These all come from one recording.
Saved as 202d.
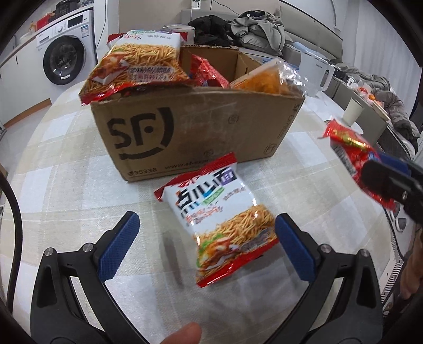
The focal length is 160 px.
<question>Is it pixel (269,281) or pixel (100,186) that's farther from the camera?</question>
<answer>That's pixel (100,186).</answer>
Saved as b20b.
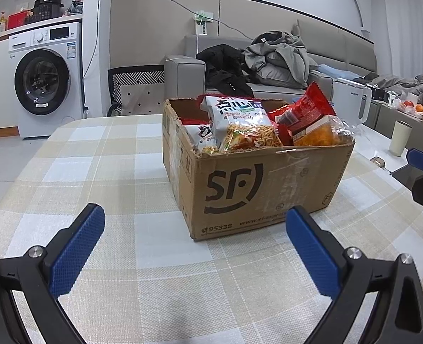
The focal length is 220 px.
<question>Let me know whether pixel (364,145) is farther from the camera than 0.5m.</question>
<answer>Yes</answer>
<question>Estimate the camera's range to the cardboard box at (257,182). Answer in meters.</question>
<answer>Looks like 0.249m.</answer>
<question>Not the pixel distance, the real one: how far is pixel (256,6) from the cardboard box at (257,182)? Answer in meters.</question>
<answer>I'd say 2.579m.</answer>
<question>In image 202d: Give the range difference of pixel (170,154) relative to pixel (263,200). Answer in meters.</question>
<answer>My estimate is -0.043m.</answer>
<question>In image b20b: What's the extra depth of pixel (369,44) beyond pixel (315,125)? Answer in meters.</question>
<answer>That's about 2.393m.</answer>
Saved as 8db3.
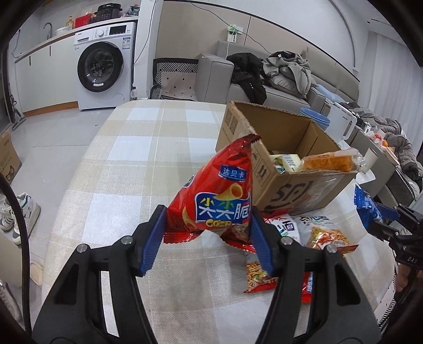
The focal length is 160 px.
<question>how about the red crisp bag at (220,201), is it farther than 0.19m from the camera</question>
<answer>No</answer>
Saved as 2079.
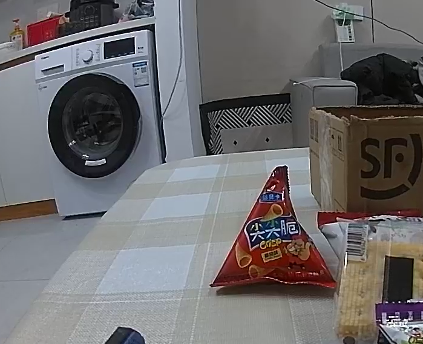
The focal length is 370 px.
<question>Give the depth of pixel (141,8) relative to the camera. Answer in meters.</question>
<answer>Approximately 2.141m.</answer>
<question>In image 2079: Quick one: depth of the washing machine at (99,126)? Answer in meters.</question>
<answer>It's roughly 2.084m from the lens.</answer>
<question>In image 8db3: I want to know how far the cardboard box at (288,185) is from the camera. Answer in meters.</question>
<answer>Depth: 0.181m.</answer>
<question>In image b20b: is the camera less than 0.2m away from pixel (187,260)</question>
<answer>No</answer>
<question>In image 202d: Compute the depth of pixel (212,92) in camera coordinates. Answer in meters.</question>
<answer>It's 0.134m away.</answer>
